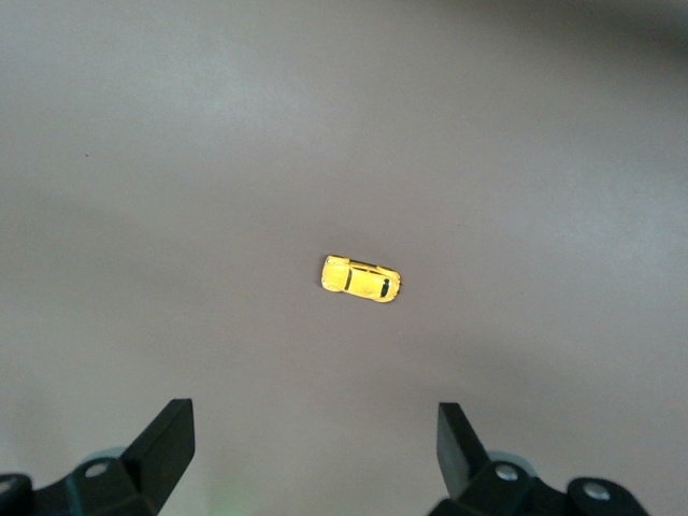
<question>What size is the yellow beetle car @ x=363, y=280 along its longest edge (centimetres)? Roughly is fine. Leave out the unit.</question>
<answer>11</answer>
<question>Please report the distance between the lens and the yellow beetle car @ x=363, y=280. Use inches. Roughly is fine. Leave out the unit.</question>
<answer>22</answer>
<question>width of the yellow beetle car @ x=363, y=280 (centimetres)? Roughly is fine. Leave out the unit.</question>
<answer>4</answer>
